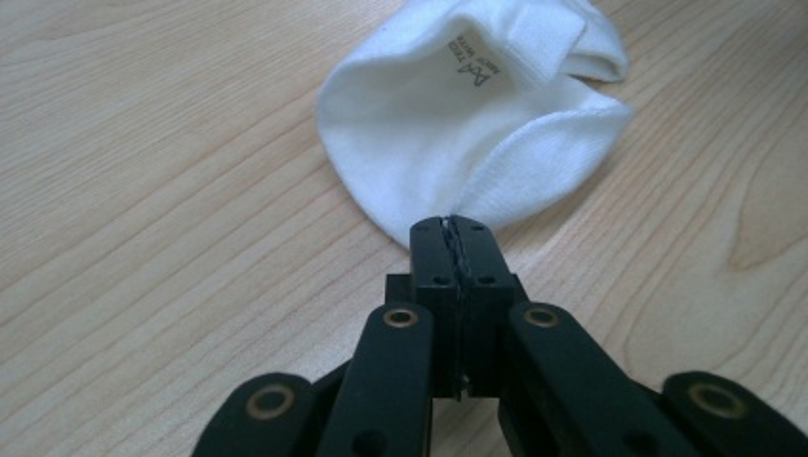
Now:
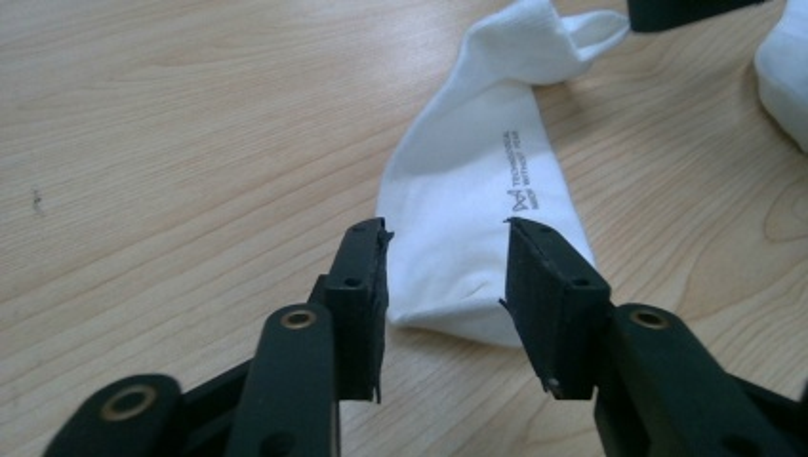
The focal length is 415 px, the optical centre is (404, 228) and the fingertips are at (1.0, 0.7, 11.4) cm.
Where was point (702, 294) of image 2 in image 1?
[761, 230]
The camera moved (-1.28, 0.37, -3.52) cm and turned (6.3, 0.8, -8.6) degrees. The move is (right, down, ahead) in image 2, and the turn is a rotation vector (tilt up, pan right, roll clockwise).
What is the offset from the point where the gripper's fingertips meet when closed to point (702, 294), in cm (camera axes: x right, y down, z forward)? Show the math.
Match in image 1: (761, 230)
Lens distortion: small
Corrected for the turn = (761, 230) rotated by (-6.3, -0.8, 8.6) degrees = (748, 329)
Disparity in x = 748 − 702 = 46 px
Pixels from centre = 748 − 404 = 344 px
Depth = (focal length × move right − pixels from centre × move ahead) / disparity = (415 × (-1.28) − 344 × (-3.52)) / 46 = (-531.2 − (-1210.88)) / 46 = 679.68 / 46 = 14.8 cm
Right of the camera = (x − centre x) × depth / focal length = (702 − 404) × 14.8 / 415 = 10.6 cm
Down from the camera = (y − centre y) × depth / focal length = (294 − 228) × 14.8 / 415 = 2.4 cm
From the fingertips = (right, down, depth) − fingertips = (10.6, 2.4, 14.8) − (1.0, 0.7, 11.4) = (9.6, 1.7, 3.4) cm
Between the fingers? no
